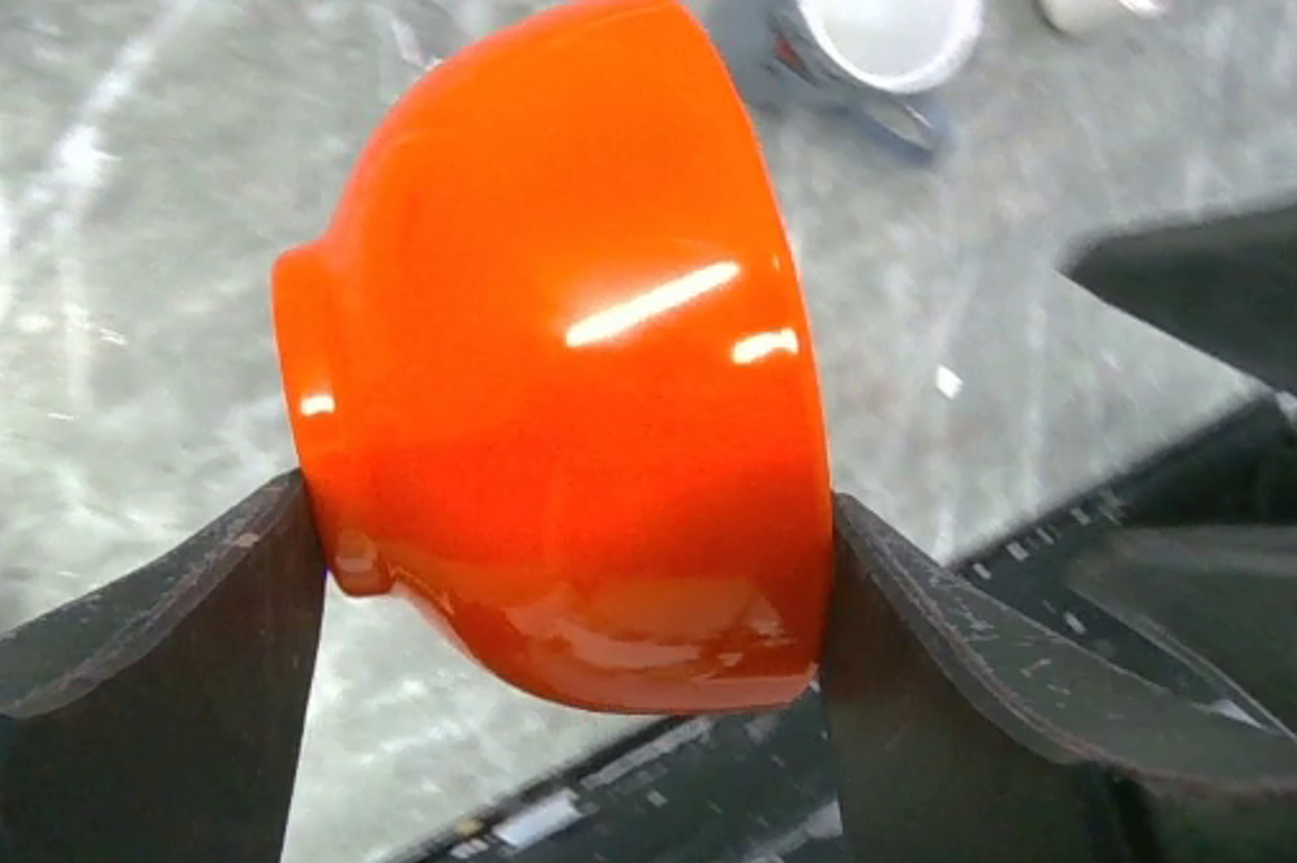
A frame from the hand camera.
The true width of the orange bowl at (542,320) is 62 mm.
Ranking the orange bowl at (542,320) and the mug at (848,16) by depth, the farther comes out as the mug.
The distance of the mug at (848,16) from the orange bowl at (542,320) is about 272 mm.
